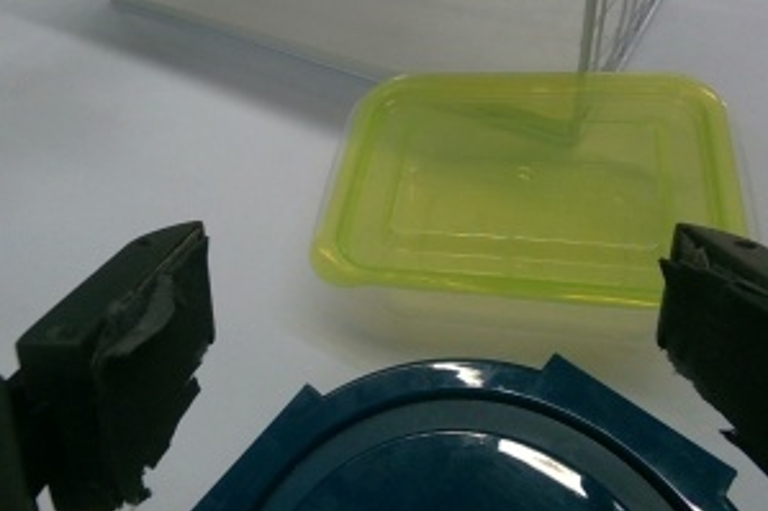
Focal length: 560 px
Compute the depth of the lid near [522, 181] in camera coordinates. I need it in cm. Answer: 22.5 cm
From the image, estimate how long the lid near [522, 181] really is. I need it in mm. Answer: 153 mm
